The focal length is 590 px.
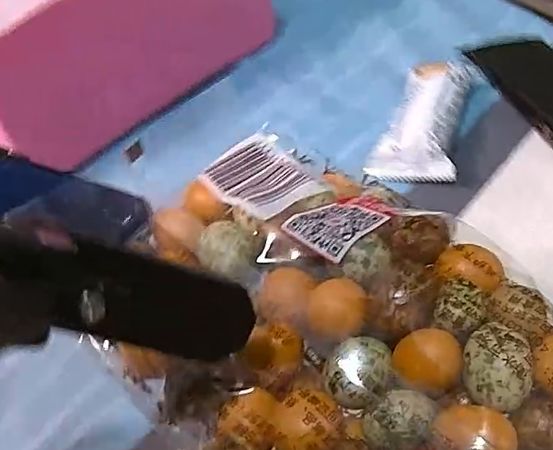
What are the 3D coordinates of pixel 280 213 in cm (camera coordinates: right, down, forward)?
(0.1, -0.3, 15.9)

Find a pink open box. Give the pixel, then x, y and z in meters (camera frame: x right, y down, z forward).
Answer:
(122, 49), at (-0.096, -0.112, 0.350)

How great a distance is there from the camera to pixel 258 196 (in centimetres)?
17.2

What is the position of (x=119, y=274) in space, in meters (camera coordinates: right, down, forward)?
(-0.027, 0.008, 0.100)

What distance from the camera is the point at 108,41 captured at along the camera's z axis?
1.119ft

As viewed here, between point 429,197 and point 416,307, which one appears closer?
point 416,307

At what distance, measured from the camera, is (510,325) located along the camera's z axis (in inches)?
4.64

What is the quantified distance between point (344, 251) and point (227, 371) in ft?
0.128

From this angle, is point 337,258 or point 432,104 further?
point 432,104

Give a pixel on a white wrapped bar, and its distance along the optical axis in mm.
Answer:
(426, 122), 317 mm

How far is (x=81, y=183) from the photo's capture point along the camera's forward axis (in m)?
0.171

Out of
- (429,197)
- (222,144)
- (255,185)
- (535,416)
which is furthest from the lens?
(222,144)

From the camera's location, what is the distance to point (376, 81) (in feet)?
1.250

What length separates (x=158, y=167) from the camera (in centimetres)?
36.4

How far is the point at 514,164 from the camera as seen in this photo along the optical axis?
12.34 inches

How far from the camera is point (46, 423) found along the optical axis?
25.8 cm

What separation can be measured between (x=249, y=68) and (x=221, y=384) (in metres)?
0.326

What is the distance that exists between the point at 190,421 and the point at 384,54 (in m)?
0.332

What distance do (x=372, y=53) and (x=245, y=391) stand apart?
12.93 inches
